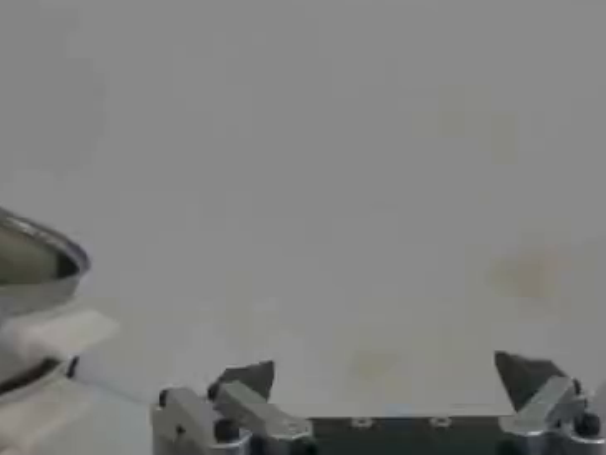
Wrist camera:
For this image, determine the depth of the surface at [354, 407].
=> The surface at [354, 407] sits about 27.1 in away.
How far is the surface at [457, 284] from me, looking through this camera?
=> 26.1 in or so.
Range to the surface at [20, 444]?
=> Close to 14.2 in.
Is the distance from the camera to the surface at [170, 367] smaller than the distance from the camera to the surface at [37, 396]?
=> no
Could you estimate how far the surface at [457, 80] is from the camera?
=> I'd estimate 25.6 in.
